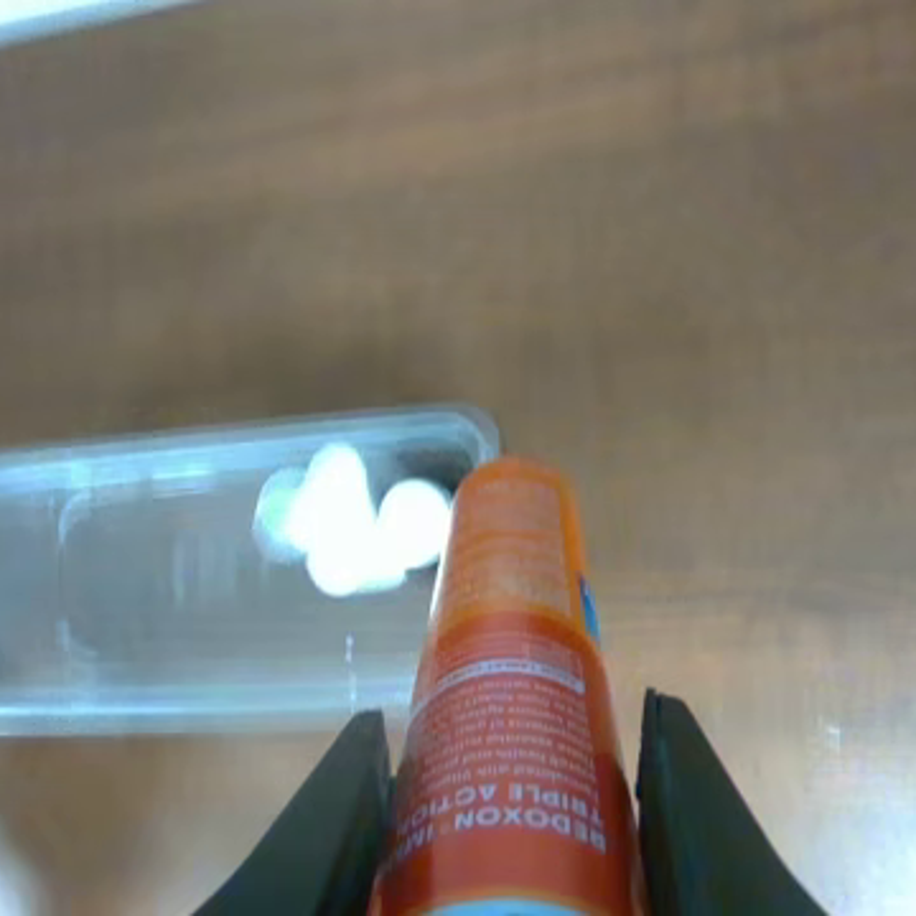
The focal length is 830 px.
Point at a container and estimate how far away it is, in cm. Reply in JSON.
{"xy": [97, 611], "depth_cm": 51.2}
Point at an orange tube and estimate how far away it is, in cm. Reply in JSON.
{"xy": [510, 843], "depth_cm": 6.7}
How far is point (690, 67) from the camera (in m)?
0.46
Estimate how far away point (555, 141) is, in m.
0.48
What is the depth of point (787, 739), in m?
0.42
